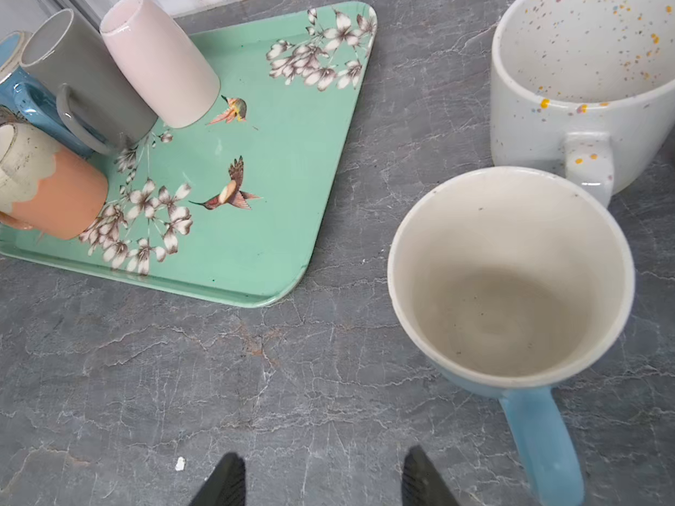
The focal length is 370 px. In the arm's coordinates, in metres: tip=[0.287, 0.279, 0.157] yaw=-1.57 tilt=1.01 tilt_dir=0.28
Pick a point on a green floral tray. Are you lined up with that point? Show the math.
Green floral tray: pixel (205, 227)
Spot straight below the gripper: (419, 470)
Gap right in the picture ≈ -0.170 m
Gap up in the picture ≈ 0.191 m
Picture right, in the arm's axes = (cos(yaw), sin(yaw)) = (cos(-1.57), sin(-1.57)) = (0.001, -1.000)
Picture up, in the arm's axes = (-sin(yaw), cos(yaw)) = (1.000, 0.001)
Move = gap right × picture right + gap up × picture up = -0.170 × (0.001, -1.000) + 0.191 × (1.000, 0.001) = (0.191, 0.170) m
Goal = tip + move = (0.287, 0.279) + (0.191, 0.170) = (0.478, 0.449) m
Distance to move = √(0.191² + 0.170²) = 0.256 m
Lined up (within 0.02 m)? 0.256 ≥ 0.02, so no
